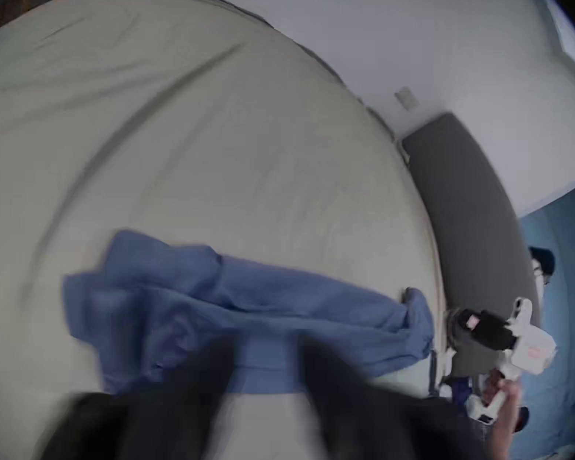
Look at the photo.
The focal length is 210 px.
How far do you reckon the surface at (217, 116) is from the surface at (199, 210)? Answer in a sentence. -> My estimate is 147 mm.
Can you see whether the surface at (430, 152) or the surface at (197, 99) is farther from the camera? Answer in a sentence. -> The surface at (430, 152) sits farther back.
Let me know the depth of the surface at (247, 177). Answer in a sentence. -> It's about 242 mm away.
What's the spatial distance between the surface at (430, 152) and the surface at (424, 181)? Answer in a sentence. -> My estimate is 231 mm.
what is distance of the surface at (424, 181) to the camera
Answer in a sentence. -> The camera is 1119 mm from the surface at (424, 181).
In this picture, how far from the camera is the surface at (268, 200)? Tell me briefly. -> Roughly 251 mm.
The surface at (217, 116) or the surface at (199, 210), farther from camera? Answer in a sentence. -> The surface at (217, 116) is further away.
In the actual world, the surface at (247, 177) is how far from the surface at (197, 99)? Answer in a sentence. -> My estimate is 134 mm.
